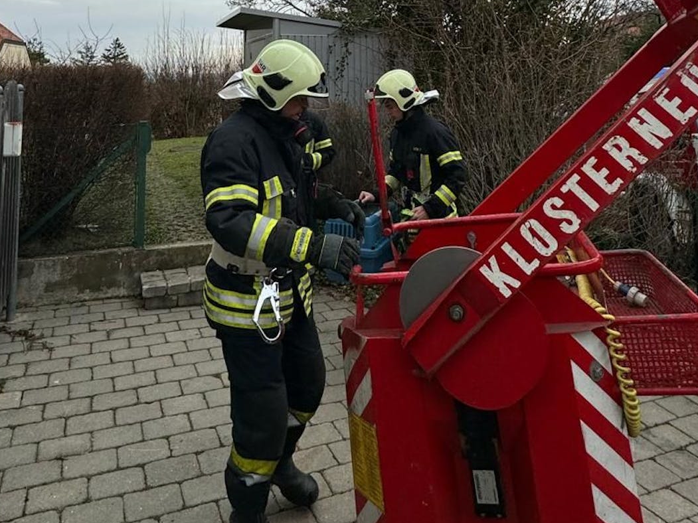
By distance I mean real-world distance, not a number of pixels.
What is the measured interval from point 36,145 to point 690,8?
20.1 ft

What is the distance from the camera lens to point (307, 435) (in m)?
3.52

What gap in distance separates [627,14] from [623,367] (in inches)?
257

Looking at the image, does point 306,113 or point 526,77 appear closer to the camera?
point 306,113

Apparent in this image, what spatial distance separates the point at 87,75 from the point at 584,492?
6.51 metres

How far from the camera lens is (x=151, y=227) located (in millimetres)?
7215

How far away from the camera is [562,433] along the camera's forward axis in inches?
63.4

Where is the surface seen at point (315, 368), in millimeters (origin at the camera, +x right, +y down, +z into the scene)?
(-150, 485, 2663)

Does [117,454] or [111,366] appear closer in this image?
[117,454]

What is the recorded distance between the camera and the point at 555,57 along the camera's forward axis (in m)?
6.45

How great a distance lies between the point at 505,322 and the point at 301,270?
1.12 meters

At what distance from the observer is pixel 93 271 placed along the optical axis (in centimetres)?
607

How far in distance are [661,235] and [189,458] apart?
161 inches

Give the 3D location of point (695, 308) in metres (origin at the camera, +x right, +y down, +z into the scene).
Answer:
(1.17, 0.16, 2.00)

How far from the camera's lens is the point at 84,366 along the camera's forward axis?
4.50m

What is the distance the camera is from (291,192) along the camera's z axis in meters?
2.38

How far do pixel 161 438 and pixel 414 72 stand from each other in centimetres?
702

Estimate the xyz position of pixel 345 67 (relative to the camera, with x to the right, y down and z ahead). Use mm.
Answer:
(-59, -3502, 10784)

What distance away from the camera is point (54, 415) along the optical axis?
12.3 feet

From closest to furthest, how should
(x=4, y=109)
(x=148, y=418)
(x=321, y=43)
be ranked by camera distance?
(x=148, y=418) → (x=4, y=109) → (x=321, y=43)

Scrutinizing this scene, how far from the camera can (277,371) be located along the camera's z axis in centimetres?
234

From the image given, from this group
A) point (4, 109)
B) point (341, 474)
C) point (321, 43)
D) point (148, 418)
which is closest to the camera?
point (341, 474)
